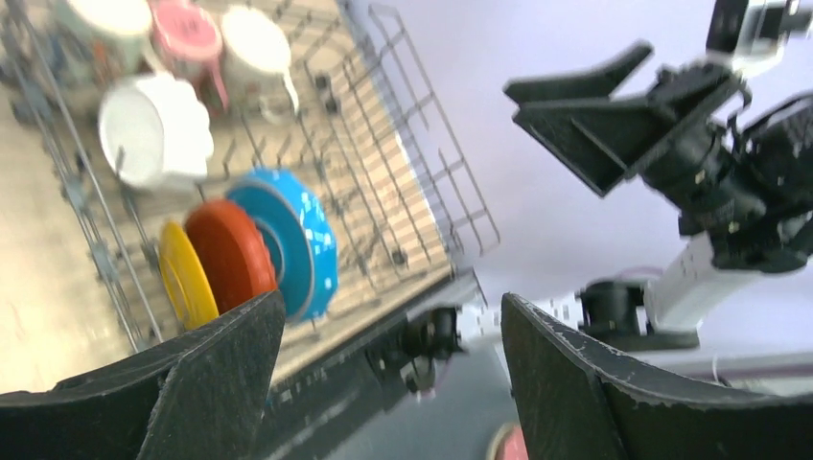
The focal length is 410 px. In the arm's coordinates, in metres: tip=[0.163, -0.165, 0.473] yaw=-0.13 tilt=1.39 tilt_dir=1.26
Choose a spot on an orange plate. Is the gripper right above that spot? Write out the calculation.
Orange plate: pixel (224, 235)
Going straight down, the gripper lands at: (100, 392)
Gap right in the image ≈ 0.036 m
Gap up in the image ≈ 0.144 m
Image right, in the arm's axes = (cos(yaw), sin(yaw)) = (cos(-0.13), sin(-0.13)) = (0.992, -0.130)
Image up, in the arm's axes = (-sin(yaw), cos(yaw)) = (0.130, 0.992)
Move = gap right × image right + gap up × image up = 0.036 × (0.992, -0.130) + 0.144 × (0.130, 0.992) = (0.054, 0.138) m
Target = tip + move = (0.163, -0.165) + (0.054, 0.138) = (0.217, -0.027) m
Length of the move = √(0.054² + 0.138²) = 0.148 m
Lined up (within 0.02 m)? 0.148 ≥ 0.02, so no
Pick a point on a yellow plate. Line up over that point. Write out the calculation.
Yellow plate: pixel (184, 280)
Going straight down, the gripper lands at: (100, 392)
Gap right in the image ≈ 0.014 m
Gap up in the image ≈ 0.094 m
Image right, in the arm's axes = (cos(yaw), sin(yaw)) = (cos(-0.13), sin(-0.13)) = (0.992, -0.130)
Image up, in the arm's axes = (-sin(yaw), cos(yaw)) = (0.130, 0.992)
Move = gap right × image right + gap up × image up = 0.014 × (0.992, -0.130) + 0.094 × (0.130, 0.992) = (0.026, 0.091) m
Target = tip + move = (0.163, -0.165) + (0.026, 0.091) = (0.189, -0.074) m
Length of the move = √(0.026² + 0.091²) = 0.095 m
Lined up to begin with (within 0.02 m)? 0.095 ≥ 0.02, so no
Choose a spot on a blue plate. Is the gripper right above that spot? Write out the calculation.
Blue plate: pixel (283, 208)
Going straight down, the gripper lands at: (100, 392)
Gap right in the image ≈ 0.075 m
Gap up in the image ≈ 0.176 m
Image right, in the arm's axes = (cos(yaw), sin(yaw)) = (cos(-0.13), sin(-0.13)) = (0.992, -0.130)
Image up, in the arm's axes = (-sin(yaw), cos(yaw)) = (0.130, 0.992)
Move = gap right × image right + gap up × image up = 0.075 × (0.992, -0.130) + 0.176 × (0.130, 0.992) = (0.097, 0.165) m
Target = tip + move = (0.163, -0.165) + (0.097, 0.165) = (0.260, 0.000) m
Length of the move = √(0.097² + 0.165²) = 0.191 m
Lined up (within 0.02 m)? 0.191 ≥ 0.02, so no
